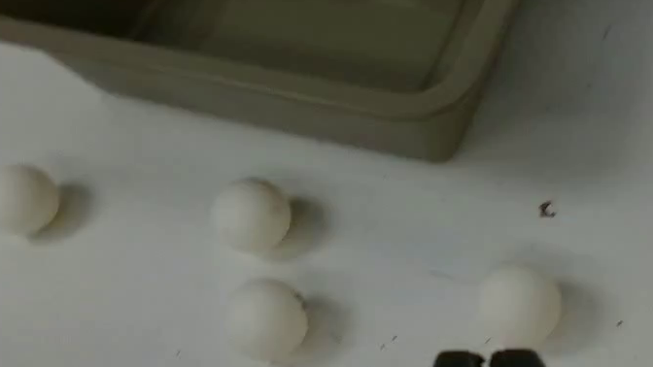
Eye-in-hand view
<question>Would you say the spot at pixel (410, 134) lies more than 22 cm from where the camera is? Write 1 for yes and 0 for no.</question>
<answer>1</answer>
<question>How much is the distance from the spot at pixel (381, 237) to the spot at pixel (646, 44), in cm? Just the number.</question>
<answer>21</answer>
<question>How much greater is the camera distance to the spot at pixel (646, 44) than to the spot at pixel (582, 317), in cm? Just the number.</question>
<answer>10</answer>
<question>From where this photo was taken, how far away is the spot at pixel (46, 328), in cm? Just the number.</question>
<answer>52</answer>
